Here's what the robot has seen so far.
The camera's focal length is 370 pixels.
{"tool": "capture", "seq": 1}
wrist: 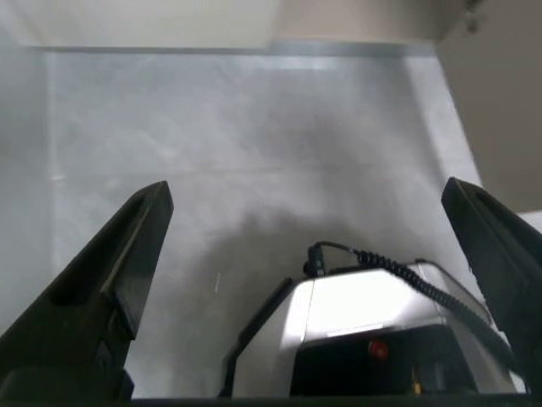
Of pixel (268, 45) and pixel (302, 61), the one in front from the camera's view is pixel (268, 45).
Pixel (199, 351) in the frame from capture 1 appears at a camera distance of seven hundred twenty-four millimetres.
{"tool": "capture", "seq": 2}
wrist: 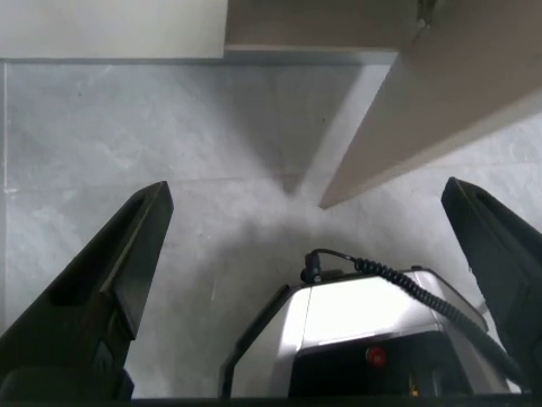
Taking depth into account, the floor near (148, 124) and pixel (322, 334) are five hundred thirty-eight millimetres apart.
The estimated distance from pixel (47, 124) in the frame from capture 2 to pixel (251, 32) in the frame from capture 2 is four hundred thirty-seven millimetres.
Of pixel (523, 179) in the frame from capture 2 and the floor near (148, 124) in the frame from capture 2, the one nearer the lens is the floor near (148, 124) in the frame from capture 2.
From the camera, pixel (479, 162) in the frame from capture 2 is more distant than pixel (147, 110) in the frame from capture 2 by one hundred thirty millimetres.
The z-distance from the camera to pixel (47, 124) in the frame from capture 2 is seven hundred thirty-five millimetres.
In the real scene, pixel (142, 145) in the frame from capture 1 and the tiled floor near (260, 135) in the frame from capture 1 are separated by two hundred forty-two millimetres, point to point.
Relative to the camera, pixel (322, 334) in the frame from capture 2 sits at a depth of five hundred thirty-nine millimetres.
